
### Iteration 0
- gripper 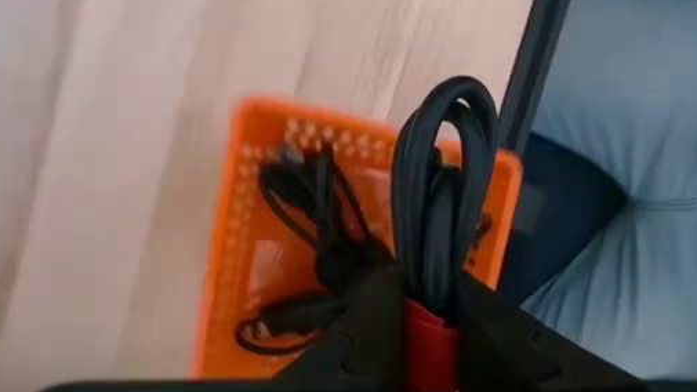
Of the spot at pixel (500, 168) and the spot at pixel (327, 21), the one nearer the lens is the spot at pixel (500, 168).
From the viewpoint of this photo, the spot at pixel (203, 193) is 22 centimeters away.
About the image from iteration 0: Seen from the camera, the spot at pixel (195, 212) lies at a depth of 22 centimeters.
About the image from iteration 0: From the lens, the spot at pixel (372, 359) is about 6 centimeters away.

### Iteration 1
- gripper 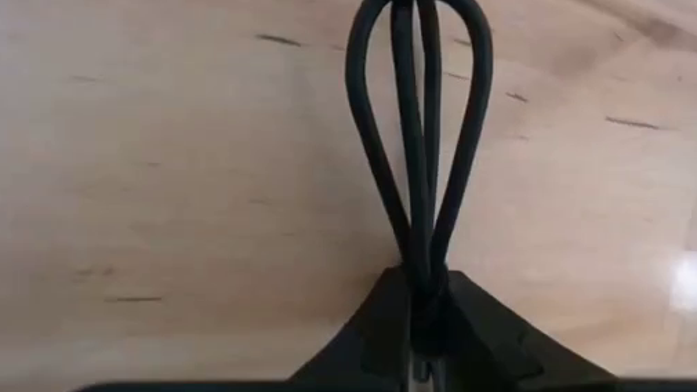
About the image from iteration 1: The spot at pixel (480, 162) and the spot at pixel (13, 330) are 10 centimeters apart.

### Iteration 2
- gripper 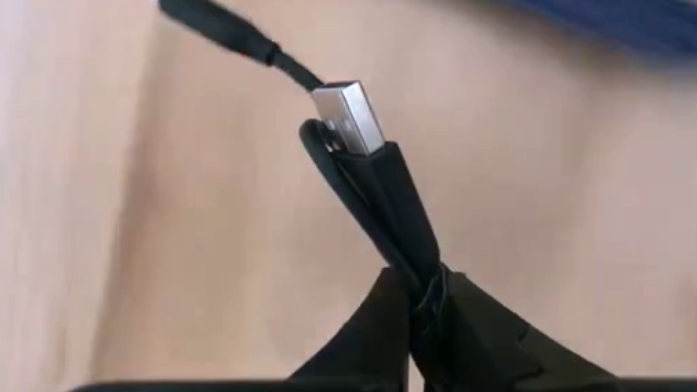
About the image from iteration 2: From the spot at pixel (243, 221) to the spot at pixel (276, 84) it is 4 centimeters.
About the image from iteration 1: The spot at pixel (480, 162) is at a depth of 11 centimeters.
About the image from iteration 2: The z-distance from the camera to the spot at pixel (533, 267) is 14 centimeters.
